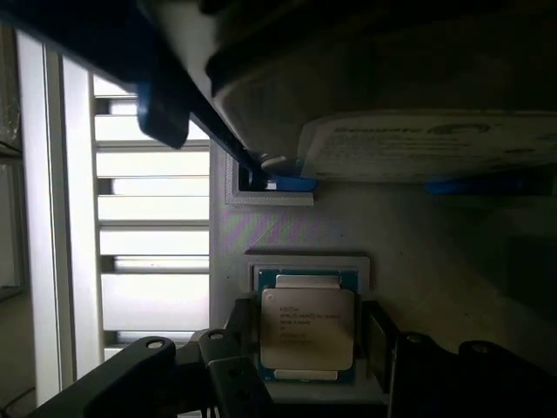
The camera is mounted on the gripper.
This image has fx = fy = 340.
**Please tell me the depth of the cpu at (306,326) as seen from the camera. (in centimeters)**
15.1 cm

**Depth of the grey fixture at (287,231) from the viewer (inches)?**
6.4 in

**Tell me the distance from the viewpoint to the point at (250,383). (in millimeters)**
77 mm

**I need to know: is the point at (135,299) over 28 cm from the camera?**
nope

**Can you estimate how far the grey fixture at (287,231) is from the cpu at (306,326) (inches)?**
1.7 in

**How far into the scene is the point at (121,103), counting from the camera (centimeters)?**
17.2 cm

